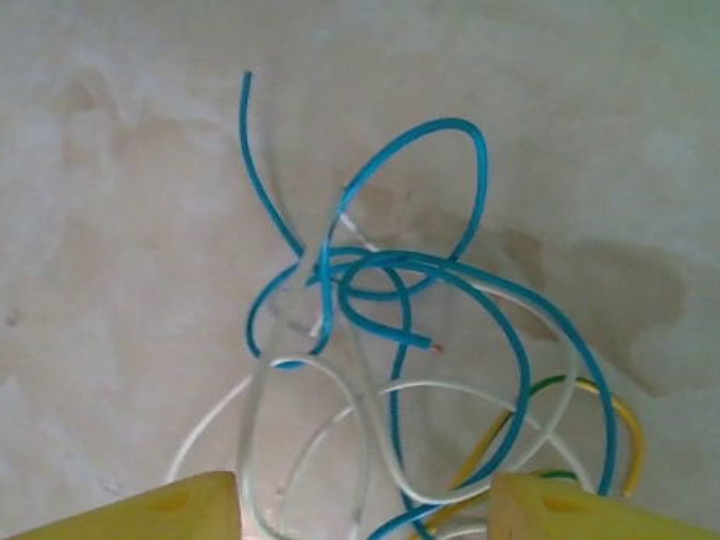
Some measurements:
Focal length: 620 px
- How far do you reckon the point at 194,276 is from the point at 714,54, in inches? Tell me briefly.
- 5.2in
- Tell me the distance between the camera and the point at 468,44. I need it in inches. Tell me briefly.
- Roughly 5.7in.
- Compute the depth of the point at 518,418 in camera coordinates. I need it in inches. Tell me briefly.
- It's about 5.1in away.
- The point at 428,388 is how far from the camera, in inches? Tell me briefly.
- The depth is 5.5in.
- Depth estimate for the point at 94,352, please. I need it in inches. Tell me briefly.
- Approximately 6.6in.
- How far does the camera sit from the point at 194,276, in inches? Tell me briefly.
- I'd estimate 6.3in.
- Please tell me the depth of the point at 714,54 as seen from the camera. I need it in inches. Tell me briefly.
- About 5.1in.
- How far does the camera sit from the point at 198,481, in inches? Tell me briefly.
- Close to 3.4in.
